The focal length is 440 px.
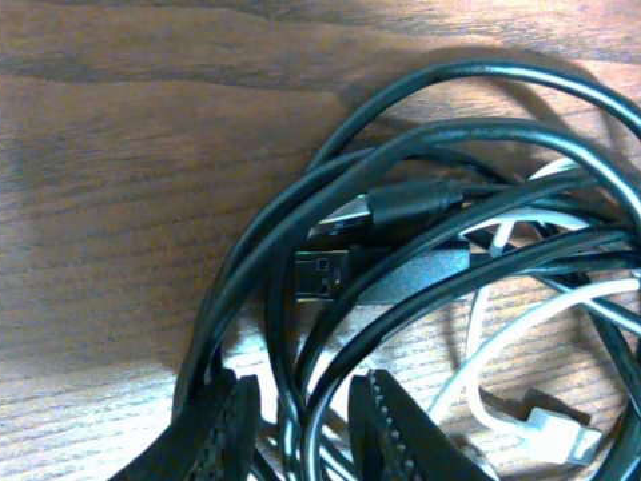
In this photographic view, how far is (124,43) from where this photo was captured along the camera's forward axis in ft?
0.29

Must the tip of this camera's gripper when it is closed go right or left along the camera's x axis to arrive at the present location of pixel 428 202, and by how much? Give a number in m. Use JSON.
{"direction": "right", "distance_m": 0.029}

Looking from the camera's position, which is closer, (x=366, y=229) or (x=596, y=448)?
(x=366, y=229)

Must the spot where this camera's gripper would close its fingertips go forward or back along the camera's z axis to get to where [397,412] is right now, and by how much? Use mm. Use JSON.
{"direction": "back", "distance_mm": 22}

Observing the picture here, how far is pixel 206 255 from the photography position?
0.10 m

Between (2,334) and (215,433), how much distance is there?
5.8 centimetres

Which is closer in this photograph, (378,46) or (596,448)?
(378,46)

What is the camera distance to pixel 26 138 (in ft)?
0.28

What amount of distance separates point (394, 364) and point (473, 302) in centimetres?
2.7

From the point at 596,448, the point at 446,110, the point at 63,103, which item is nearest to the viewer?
the point at 63,103

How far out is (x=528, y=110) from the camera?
0.369 feet

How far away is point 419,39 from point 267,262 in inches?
2.48

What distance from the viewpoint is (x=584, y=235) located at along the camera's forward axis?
0.336ft

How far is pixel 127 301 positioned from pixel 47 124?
0.04 meters

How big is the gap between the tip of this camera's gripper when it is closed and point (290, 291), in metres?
0.02

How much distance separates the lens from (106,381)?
0.10 metres

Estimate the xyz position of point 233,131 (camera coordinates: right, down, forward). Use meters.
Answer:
(-0.019, -0.024, 0.096)

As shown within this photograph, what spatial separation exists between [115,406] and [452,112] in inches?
4.25

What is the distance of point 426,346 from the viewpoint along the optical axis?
118 mm

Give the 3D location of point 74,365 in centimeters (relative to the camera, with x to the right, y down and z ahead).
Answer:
(-5.7, 2.9, 9.7)

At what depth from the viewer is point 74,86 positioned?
8.7 centimetres

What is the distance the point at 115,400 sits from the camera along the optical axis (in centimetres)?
10.1

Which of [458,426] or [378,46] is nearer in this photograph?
[378,46]

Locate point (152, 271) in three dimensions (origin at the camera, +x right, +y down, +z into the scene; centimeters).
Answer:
(-3.8, 0.7, 9.7)

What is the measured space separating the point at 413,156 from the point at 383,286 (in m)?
0.03

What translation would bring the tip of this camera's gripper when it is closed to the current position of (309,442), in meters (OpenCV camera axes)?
(0.002, 0.014, 0.006)

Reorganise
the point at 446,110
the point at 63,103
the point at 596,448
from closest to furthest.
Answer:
the point at 63,103 < the point at 446,110 < the point at 596,448
